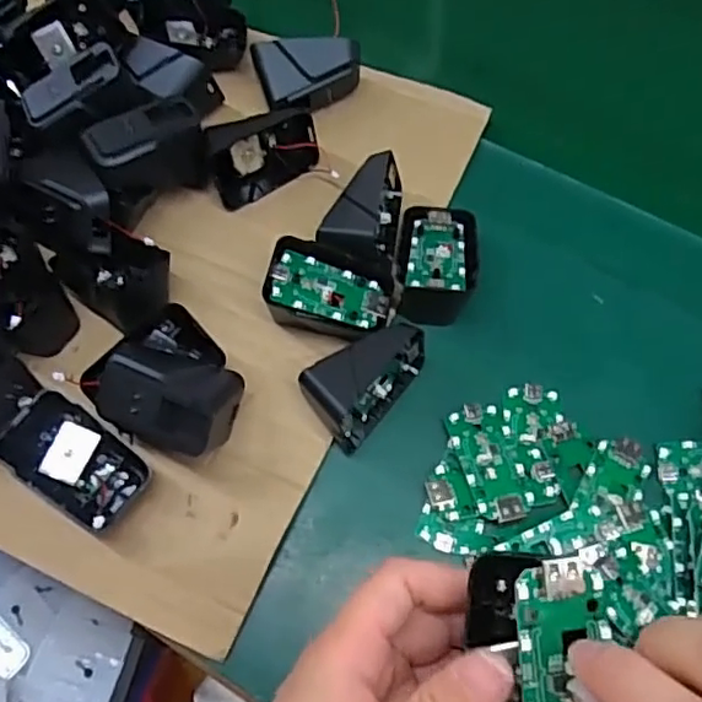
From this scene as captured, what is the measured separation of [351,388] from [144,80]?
251 mm

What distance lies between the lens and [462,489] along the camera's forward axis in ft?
1.18

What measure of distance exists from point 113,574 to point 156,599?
26 mm

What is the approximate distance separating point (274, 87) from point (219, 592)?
11.71 inches

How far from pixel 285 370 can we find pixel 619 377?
7.34 inches

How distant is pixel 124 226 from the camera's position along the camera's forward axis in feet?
1.36

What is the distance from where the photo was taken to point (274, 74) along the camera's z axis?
1.427 feet

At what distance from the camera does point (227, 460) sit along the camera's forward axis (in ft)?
1.22

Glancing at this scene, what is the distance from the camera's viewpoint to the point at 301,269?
15.16 inches

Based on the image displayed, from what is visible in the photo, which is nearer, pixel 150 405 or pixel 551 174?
pixel 150 405

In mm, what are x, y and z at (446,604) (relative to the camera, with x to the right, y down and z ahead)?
(33, 88, 242)

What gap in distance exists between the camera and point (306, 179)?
445mm

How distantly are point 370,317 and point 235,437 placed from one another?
98 mm

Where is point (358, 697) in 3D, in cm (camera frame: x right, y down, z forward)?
(0.2, 10.7, 21.7)

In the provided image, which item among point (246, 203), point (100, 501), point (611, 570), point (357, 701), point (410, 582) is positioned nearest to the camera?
point (357, 701)

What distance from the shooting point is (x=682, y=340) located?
1.302ft

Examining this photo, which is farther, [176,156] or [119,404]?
[176,156]

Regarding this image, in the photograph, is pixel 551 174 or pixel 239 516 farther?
pixel 551 174

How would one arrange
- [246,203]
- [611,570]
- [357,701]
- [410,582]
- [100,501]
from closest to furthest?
[357,701] < [410,582] < [611,570] < [100,501] < [246,203]

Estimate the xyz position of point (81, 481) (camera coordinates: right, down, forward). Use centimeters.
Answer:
(-13.7, 6.7, 35.7)

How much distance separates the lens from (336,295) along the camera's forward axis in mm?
386

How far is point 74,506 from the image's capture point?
0.35 metres

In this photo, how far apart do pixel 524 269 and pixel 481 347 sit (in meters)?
0.06
